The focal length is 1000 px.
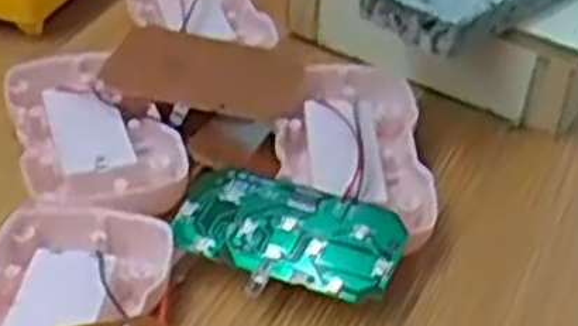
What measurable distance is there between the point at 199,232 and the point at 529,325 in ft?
0.364

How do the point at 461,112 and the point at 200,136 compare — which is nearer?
the point at 200,136

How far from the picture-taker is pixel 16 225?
0.325 m

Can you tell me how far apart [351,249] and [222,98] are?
0.092 meters

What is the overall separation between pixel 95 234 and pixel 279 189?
61 millimetres

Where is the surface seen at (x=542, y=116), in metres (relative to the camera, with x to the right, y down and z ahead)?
(0.102, -0.019, 0.399)

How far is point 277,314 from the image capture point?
31.5 cm

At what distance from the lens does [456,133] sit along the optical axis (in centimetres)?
40.5

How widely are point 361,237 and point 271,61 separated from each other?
4.01 inches

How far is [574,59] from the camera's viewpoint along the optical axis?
0.379 metres

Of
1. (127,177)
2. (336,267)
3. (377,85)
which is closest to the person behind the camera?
(336,267)

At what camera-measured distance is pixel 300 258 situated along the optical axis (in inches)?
12.44

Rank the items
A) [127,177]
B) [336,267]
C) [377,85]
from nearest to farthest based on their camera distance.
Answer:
[336,267] → [127,177] → [377,85]

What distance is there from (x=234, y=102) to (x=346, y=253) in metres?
0.090

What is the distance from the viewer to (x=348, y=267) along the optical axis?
31.2 centimetres

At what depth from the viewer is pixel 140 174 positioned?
35.3cm

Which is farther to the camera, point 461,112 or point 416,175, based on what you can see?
point 461,112

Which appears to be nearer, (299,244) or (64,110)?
(299,244)

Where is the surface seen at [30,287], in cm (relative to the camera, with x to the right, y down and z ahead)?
(-7.7, 3.7, 30.4)

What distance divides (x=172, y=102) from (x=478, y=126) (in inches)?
4.99

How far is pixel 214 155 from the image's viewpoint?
366 mm

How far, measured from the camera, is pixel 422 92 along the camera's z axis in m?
0.430

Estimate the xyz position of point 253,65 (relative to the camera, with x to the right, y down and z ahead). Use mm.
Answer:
(-14, -37, 387)
